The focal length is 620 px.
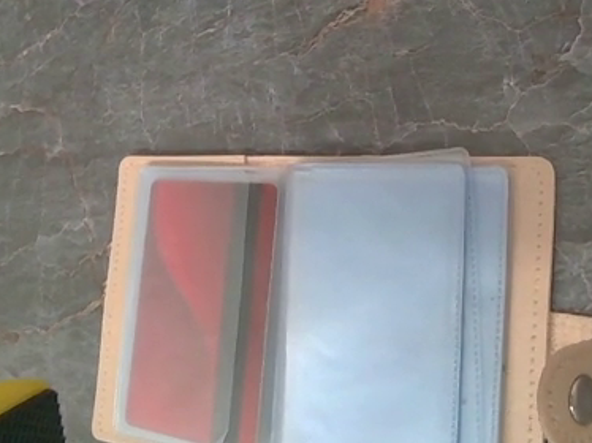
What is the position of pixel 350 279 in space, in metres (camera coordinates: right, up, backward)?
(0.016, -0.017, -0.185)

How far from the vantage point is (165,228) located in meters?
0.227

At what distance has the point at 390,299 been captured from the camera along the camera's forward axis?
0.178 m

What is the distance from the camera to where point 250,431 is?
200 millimetres

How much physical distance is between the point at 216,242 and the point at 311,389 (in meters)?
0.058

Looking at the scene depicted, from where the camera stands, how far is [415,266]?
0.574 ft

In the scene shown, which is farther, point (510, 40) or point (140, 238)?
point (140, 238)

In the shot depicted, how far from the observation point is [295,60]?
8.25 inches

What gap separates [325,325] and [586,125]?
9.4 centimetres

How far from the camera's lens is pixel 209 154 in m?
0.227

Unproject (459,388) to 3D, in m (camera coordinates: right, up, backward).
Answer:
(0.044, -0.045, -0.165)

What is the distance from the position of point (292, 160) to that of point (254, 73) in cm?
3.7

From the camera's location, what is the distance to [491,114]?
0.173 meters

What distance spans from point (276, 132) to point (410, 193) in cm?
5.7

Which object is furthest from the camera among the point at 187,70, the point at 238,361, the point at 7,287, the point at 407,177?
the point at 7,287

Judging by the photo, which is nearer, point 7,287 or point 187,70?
point 187,70

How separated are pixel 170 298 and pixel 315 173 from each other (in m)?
0.071

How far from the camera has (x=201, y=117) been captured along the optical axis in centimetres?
23.0

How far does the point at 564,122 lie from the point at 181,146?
137mm

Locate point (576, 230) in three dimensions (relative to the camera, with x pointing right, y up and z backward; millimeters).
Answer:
(75, -2, -159)

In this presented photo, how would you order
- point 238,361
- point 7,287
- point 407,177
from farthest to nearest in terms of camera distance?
point 7,287 > point 238,361 > point 407,177

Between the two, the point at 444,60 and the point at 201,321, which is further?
the point at 201,321

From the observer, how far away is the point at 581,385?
12.5 centimetres
